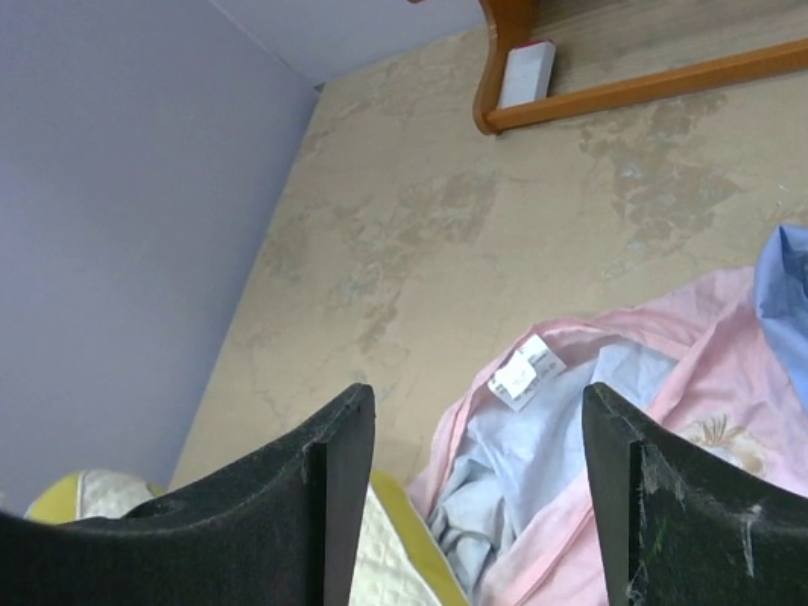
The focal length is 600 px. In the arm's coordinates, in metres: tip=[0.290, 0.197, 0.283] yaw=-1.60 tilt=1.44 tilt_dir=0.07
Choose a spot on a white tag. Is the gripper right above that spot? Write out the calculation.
White tag: at (521, 371)
Spot straight below the gripper: (754, 545)
Gap right in the picture ≈ -0.118 m
Gap up in the picture ≈ 0.121 m
Picture right, in the arm's axes = (cos(yaw), sin(yaw)) = (cos(-1.60), sin(-1.60)) = (-0.029, -1.000)
Picture up, in the arm's axes = (-sin(yaw), cos(yaw)) = (1.000, -0.029)
Move = gap right × picture right + gap up × picture up = -0.118 × (-0.029, -1.000) + 0.121 × (1.000, -0.029) = (0.124, 0.114) m
Goal = tip + move = (0.290, 0.197) + (0.124, 0.114) = (0.414, 0.311) m
Length of the move = √(0.124² + 0.114²) = 0.168 m
Lined up (within 0.02 m)? 0.168 ≥ 0.02, so no
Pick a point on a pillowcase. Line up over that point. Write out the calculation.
Pillowcase: at (734, 397)
Spot straight below the gripper: (754, 545)
Gap right in the picture ≈ 0.008 m (measured parallel to the ground, though from here the point appears left of the landing spot)
Gap up in the picture ≈ 0.086 m
Picture right, in the arm's axes = (cos(yaw), sin(yaw)) = (cos(-1.60), sin(-1.60)) = (-0.029, -1.000)
Picture up, in the arm's axes = (-sin(yaw), cos(yaw)) = (1.000, -0.029)
Move = gap right × picture right + gap up × picture up = 0.008 × (-0.029, -1.000) + 0.086 × (1.000, -0.029) = (0.086, -0.010) m
Goal = tip + move = (0.290, 0.197) + (0.086, -0.010) = (0.376, 0.187) m
Length of the move = √(0.086² + (-0.010)²) = 0.087 m
Lined up before moving (within 0.02 m)? 0.087 ≥ 0.02, so no
